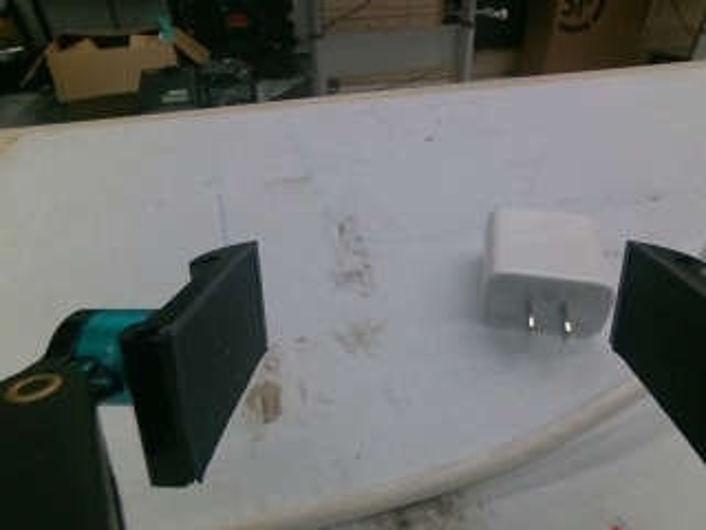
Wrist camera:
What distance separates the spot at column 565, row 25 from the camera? That's 2253 millimeters.
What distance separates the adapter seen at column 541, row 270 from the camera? That's 170 millimeters.
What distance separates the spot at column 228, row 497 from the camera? That's 141 millimeters.
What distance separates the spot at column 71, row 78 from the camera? That's 2027 millimeters.
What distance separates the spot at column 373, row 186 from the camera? That's 284 millimeters.
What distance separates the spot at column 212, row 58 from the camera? That's 2484 millimeters.
